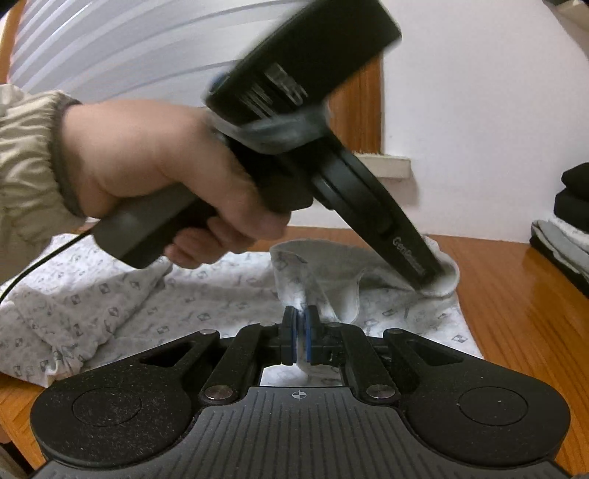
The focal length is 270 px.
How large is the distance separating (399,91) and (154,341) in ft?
1.333

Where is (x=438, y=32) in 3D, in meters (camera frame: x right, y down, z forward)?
(0.201, -0.313, 0.270)

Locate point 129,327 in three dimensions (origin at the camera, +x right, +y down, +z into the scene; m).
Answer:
(-0.151, 0.072, 0.196)

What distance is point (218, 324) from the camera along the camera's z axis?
0.614 ft

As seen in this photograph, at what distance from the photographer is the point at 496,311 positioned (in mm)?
201

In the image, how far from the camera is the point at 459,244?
34.7cm

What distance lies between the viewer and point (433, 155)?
0.341 meters

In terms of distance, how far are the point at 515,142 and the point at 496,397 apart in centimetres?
44.0

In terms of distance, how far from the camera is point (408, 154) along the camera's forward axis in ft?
1.138

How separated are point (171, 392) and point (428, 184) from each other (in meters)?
0.393

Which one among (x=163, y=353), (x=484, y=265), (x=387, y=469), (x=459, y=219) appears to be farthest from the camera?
(x=459, y=219)

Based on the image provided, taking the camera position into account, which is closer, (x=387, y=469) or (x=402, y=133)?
(x=387, y=469)

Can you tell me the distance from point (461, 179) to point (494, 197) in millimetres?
71

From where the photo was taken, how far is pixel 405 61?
299 millimetres

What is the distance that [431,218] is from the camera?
374mm

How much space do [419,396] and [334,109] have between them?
0.351m

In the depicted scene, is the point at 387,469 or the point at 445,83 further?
the point at 445,83

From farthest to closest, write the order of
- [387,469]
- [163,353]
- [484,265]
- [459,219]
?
[459,219]
[484,265]
[163,353]
[387,469]

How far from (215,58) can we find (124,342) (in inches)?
17.89

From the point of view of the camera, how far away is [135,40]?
1.206 ft

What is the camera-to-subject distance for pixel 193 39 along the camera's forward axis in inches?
14.38

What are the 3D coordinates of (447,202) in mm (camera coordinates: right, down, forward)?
(217, -65, 361)

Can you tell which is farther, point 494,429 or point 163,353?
point 163,353
